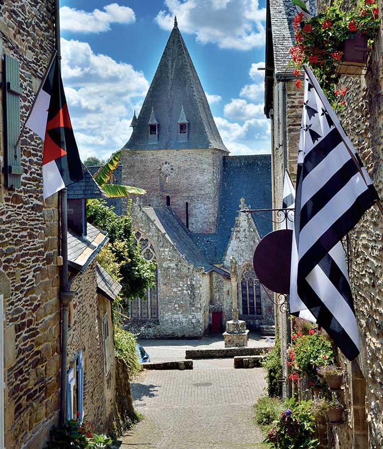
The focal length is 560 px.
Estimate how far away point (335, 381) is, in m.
7.434
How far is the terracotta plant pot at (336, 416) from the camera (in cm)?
730.1
